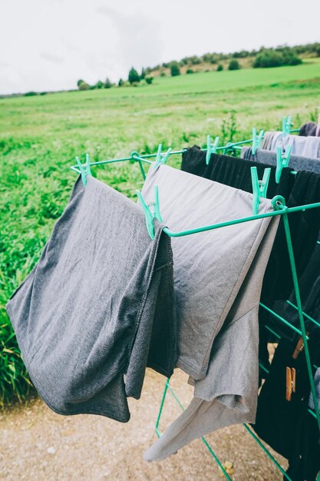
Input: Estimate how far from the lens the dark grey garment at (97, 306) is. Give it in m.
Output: Estimated at 0.789 metres.
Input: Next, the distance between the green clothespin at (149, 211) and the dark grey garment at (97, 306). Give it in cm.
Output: Best guess: 18.5 centimetres.
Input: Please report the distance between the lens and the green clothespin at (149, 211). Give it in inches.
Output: Somewhere near 27.9 inches.
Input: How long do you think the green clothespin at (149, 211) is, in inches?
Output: I'd put the green clothespin at (149, 211) at 2.9 inches.
